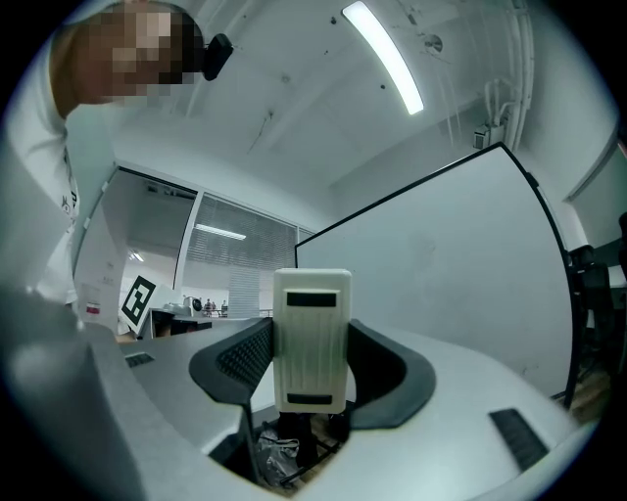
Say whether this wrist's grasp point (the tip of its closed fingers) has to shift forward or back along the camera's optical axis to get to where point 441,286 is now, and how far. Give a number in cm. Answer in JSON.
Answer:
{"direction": "forward", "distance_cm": 28.5}

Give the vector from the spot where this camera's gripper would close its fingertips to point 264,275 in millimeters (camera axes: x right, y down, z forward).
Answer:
(-524, 228, 1414)

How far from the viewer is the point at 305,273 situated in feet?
0.315

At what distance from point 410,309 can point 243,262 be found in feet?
4.639

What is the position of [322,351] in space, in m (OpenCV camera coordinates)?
(0.006, 0.067, 0.085)

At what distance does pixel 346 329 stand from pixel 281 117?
244.2 centimetres

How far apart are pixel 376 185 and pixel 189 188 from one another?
284.2 cm

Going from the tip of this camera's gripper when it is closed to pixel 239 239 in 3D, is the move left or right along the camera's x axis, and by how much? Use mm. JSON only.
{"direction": "left", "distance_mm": 759}

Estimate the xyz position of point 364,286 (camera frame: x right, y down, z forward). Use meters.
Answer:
(0.217, 0.158, 0.600)

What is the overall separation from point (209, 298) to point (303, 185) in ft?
7.443

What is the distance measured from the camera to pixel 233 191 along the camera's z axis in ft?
5.038

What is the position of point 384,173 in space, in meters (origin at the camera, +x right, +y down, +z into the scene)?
(1.321, -1.415, 2.443)

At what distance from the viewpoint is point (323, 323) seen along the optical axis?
0.089m

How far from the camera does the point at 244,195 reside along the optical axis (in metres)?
1.628

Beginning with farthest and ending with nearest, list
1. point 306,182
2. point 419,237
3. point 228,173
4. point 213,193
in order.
point 306,182 → point 228,173 → point 213,193 → point 419,237

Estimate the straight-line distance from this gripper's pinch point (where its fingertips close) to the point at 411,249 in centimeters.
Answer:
53.4

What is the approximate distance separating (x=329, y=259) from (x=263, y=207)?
1366 mm

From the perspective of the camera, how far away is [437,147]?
1761 mm

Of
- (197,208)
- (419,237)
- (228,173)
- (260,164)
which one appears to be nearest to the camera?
(419,237)

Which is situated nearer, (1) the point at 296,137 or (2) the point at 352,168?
(1) the point at 296,137

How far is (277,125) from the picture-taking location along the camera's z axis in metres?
1.704

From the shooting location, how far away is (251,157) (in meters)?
1.838

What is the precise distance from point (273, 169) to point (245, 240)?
1316mm

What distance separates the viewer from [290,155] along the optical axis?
2.304 m

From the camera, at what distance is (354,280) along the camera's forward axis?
25.36 inches

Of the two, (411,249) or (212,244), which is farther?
(212,244)
